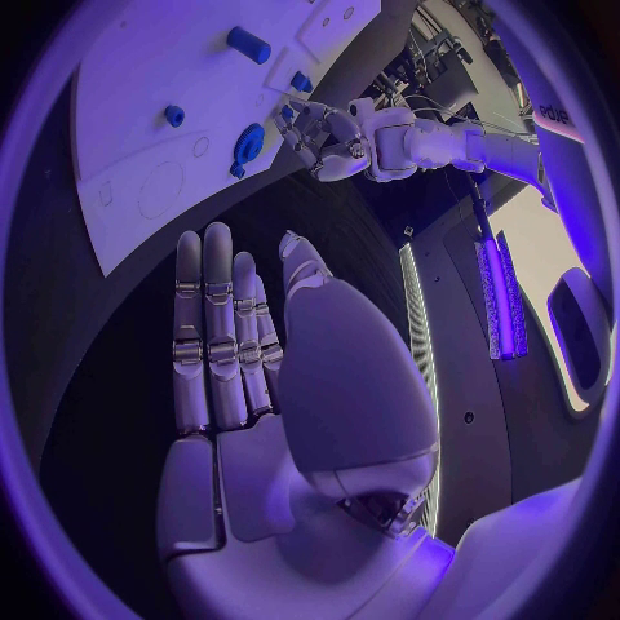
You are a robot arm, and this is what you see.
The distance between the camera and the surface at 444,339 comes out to 62 in.
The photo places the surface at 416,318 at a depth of 81 in.
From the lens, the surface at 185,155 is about 6 in away.
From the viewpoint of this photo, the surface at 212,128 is 6 in away.
